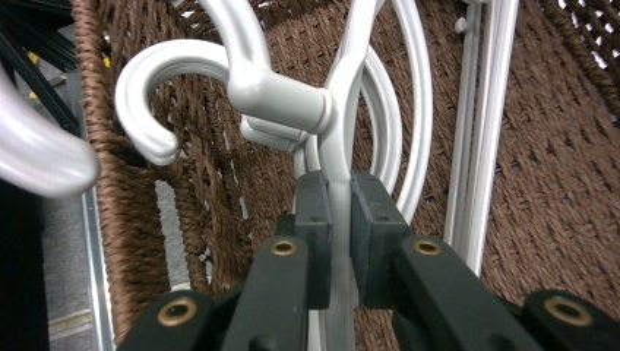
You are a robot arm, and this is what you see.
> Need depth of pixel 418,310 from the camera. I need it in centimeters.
6.2 centimeters
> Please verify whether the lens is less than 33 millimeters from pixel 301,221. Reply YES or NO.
NO
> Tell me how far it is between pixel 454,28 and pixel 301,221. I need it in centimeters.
21.1 centimeters
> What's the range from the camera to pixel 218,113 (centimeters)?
23.4 centimeters
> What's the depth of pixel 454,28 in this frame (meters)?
0.220 meters
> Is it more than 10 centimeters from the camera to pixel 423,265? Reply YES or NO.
NO
